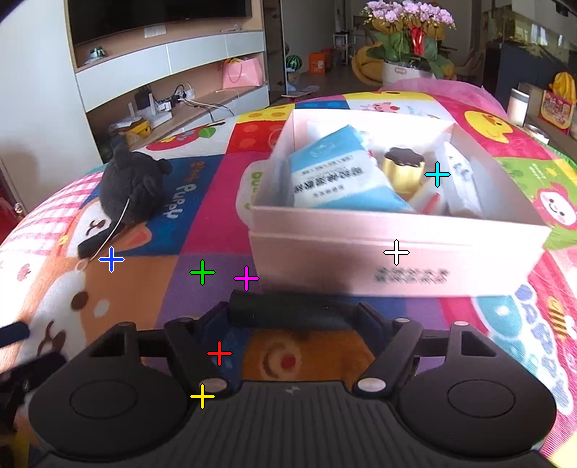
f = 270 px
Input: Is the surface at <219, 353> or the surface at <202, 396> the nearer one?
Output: In the comparison between the surface at <219, 353> and the surface at <202, 396>, the closer to the camera is the surface at <202, 396>.
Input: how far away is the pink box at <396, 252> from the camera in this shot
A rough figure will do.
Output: The distance between the camera and the pink box at <396, 252> comes out to 142 mm.
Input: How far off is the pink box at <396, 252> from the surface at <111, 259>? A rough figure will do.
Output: The estimated distance from the pink box at <396, 252> to the surface at <111, 259> is 241 mm.
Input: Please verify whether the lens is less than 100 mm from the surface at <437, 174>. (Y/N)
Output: N.
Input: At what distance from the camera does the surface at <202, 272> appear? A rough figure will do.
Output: Looking through the camera, the surface at <202, 272> is about 198 mm away.
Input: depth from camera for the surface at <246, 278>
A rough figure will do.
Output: Seen from the camera, the surface at <246, 278> lies at a depth of 193 mm.
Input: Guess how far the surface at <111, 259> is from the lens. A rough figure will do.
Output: Seen from the camera, the surface at <111, 259> lies at a depth of 213 mm.
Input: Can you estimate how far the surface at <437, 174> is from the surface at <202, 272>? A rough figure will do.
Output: The distance separating the surface at <202, 272> and the surface at <437, 174> is roughly 228 mm.
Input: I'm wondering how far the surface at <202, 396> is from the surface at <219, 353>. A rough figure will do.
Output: A straight line from the surface at <219, 353> to the surface at <202, 396> would be 106 mm long.
